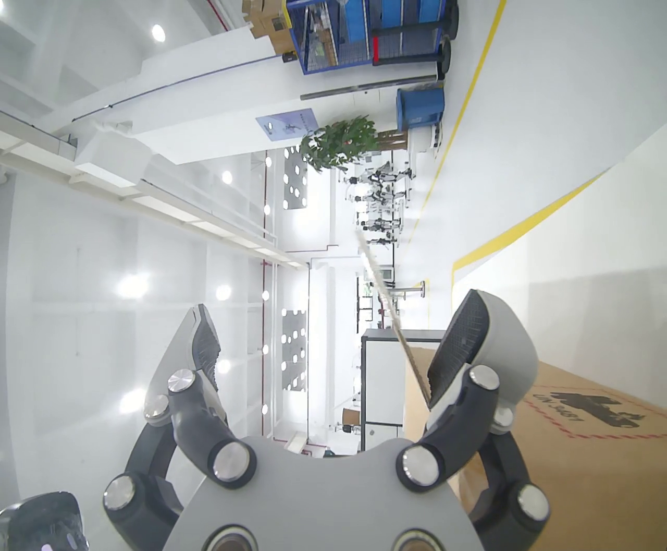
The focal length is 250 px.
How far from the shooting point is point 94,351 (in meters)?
3.467

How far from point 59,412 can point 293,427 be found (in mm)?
5278

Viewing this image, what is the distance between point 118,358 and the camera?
3.747 meters

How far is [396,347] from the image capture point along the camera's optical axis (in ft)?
3.383

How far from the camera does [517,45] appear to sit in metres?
1.330

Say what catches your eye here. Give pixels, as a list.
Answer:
- box wall (573, 449)

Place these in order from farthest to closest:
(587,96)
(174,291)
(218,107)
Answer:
(174,291), (218,107), (587,96)

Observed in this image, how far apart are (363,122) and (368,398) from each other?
3.038m

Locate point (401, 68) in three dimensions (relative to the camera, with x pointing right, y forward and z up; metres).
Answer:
(0.752, 2.624, 2.269)

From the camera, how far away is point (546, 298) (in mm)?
316

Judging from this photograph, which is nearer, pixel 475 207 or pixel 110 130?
pixel 475 207

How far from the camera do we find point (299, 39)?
244.1cm

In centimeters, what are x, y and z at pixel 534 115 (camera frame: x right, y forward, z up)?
(105.8, 124.8, 85.6)

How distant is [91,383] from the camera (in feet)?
11.121

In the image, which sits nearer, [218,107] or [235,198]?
[218,107]

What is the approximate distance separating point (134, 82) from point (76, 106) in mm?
1076

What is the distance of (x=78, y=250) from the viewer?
3.379 m

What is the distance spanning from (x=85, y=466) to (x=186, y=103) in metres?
4.892
